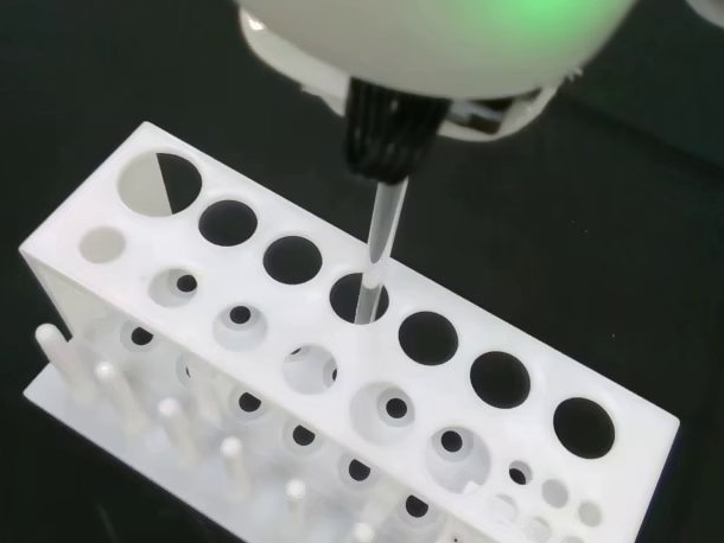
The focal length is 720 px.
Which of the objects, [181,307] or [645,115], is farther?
[645,115]

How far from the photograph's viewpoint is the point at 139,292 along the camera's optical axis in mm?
256

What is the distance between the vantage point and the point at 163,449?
12.34 inches

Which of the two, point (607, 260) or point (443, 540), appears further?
point (607, 260)

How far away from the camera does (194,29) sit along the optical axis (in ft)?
1.42

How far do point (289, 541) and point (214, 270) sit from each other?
0.394ft

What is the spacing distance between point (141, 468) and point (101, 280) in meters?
0.10

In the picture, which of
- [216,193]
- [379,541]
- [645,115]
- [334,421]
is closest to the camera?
[334,421]

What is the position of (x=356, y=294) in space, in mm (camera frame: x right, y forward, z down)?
(-3, 364, 12)

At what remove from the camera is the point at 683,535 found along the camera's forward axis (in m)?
0.32

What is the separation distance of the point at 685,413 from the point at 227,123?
11.00 inches

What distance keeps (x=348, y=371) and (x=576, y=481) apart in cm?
8.3

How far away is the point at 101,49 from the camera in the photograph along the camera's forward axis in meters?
0.42

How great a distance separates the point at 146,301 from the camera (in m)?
0.26

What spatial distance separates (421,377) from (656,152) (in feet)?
0.83

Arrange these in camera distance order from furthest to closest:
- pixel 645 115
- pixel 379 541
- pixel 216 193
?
pixel 645 115, pixel 379 541, pixel 216 193

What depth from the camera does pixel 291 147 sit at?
0.40 m

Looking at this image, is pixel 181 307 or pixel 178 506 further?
pixel 178 506

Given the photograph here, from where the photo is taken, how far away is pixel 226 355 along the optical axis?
0.25m

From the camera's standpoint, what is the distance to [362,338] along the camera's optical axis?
0.26 metres

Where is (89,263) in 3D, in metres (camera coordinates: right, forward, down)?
(-0.097, 0.259, -0.003)

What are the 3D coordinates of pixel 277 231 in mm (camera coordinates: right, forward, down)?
(-32, 272, -15)

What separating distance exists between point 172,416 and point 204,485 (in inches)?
2.52
